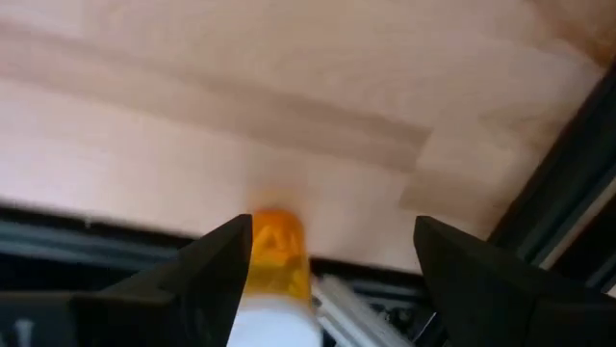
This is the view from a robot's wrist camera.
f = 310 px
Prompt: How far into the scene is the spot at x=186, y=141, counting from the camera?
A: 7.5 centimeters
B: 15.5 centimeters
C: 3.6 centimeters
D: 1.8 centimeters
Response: B

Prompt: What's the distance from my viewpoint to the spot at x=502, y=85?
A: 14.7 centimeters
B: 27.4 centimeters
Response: A

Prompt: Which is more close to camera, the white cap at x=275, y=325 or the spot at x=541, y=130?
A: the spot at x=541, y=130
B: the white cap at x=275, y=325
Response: B

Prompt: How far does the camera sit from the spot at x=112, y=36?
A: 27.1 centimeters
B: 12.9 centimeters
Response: B

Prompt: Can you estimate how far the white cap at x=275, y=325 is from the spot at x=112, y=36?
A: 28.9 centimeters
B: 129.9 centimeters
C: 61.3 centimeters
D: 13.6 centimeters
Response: D

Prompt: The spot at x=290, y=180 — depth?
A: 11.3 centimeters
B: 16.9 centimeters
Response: B

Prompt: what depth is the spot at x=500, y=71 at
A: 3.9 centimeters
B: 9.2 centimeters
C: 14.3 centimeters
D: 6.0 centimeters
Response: C

